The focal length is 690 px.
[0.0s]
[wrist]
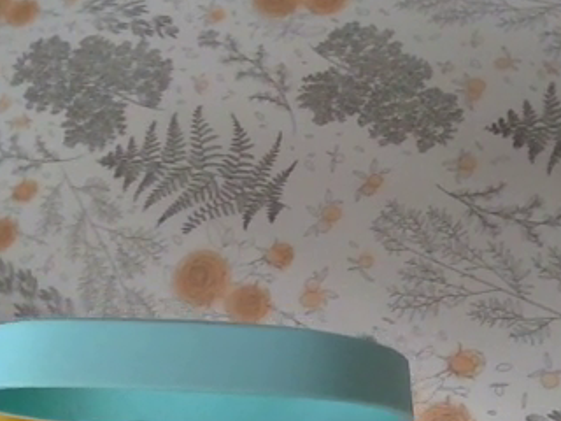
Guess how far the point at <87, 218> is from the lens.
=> 51.7 centimetres
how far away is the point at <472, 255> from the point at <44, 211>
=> 32.1 centimetres
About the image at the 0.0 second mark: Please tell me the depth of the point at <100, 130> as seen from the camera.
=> 55.1 centimetres
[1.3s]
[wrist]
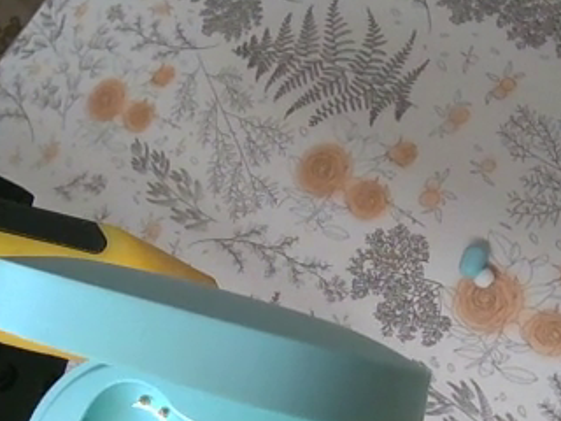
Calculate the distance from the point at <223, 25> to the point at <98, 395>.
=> 50.2 centimetres
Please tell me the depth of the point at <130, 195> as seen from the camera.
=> 55.0 centimetres
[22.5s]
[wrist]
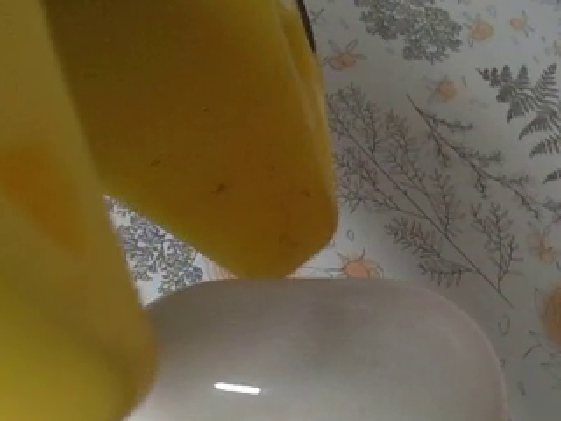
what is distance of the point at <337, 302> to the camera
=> 6.7 centimetres
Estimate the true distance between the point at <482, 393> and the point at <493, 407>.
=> 0.2 centimetres
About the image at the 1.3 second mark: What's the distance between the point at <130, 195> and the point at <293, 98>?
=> 15.0 centimetres
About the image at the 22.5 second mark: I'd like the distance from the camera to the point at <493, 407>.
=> 6.5 centimetres
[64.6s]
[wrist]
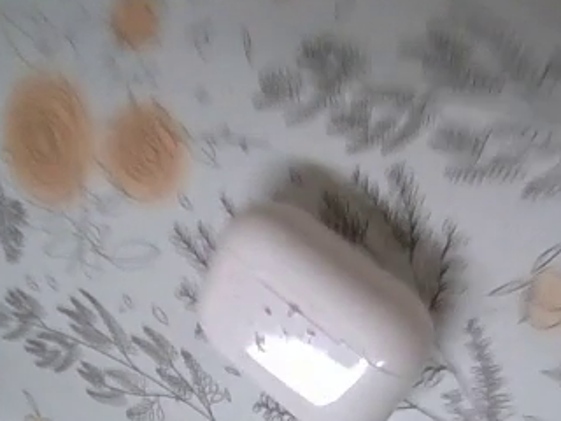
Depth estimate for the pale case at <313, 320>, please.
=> 15.7 centimetres
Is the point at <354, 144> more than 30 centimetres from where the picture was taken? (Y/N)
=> N
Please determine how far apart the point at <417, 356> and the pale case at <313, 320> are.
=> 2.5 centimetres
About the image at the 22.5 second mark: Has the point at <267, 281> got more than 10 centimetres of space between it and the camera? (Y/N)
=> N
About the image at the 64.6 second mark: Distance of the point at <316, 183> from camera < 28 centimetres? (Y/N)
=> Y
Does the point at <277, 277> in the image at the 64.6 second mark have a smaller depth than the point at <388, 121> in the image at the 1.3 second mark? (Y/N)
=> Y
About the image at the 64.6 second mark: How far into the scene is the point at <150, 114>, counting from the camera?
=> 20.2 centimetres
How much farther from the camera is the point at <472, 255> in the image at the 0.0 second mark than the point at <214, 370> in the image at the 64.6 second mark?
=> 22.6 centimetres
